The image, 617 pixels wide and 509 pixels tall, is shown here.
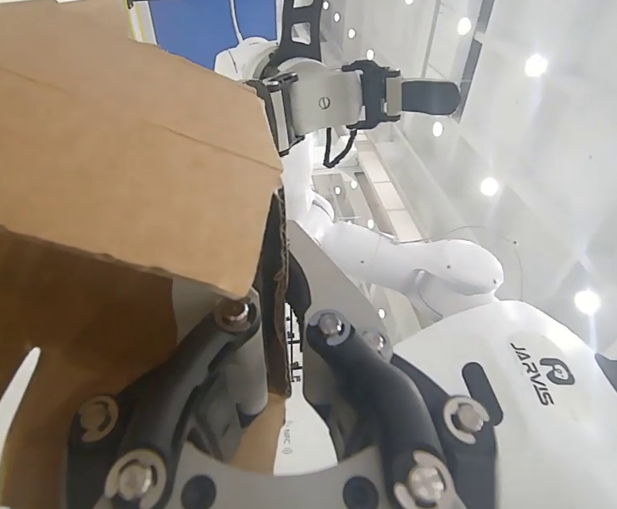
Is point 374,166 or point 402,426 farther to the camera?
point 374,166

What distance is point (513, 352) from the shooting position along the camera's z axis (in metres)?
0.429

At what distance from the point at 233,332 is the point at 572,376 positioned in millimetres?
447

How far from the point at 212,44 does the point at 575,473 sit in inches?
126.37

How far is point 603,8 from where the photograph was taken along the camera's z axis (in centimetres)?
383.4

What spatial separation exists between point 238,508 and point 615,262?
5.337 meters

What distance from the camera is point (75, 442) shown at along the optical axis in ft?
0.222

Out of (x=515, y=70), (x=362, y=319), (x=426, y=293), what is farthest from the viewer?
(x=515, y=70)

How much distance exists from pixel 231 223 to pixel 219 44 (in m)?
3.249

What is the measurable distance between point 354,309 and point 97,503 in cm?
6.5

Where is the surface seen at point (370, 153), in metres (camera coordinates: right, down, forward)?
(1.183, -1.919, 7.184)

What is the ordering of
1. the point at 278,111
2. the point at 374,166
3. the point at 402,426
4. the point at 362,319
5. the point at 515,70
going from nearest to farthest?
1. the point at 402,426
2. the point at 362,319
3. the point at 278,111
4. the point at 515,70
5. the point at 374,166

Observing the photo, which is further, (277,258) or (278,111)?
(278,111)

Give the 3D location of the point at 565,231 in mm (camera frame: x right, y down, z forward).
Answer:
(3105, -273, 4682)

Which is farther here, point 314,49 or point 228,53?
point 228,53

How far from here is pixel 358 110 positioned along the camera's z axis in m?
0.274

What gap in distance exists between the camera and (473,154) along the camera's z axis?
573.1cm

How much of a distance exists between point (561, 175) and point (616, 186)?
626 millimetres

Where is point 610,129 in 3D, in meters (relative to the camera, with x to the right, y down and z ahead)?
(3.243, -1.332, 4.032)

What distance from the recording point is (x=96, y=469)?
65 mm

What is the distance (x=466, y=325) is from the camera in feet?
1.604

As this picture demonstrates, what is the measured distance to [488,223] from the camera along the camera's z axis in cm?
552.9

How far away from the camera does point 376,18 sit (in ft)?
21.927
